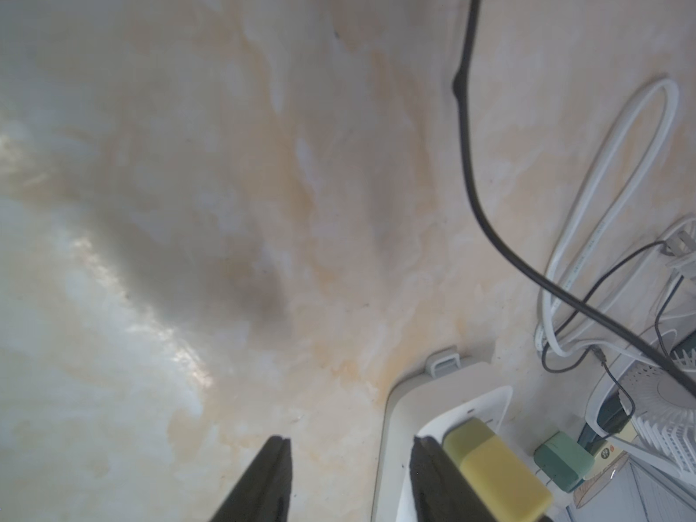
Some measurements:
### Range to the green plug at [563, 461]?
32.6 cm

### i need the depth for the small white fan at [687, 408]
29.6 cm

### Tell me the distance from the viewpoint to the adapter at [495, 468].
15.0 cm

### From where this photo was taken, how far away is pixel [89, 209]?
7.5 cm

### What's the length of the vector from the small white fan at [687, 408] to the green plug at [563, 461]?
12.4 cm

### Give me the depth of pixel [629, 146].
18.5 cm

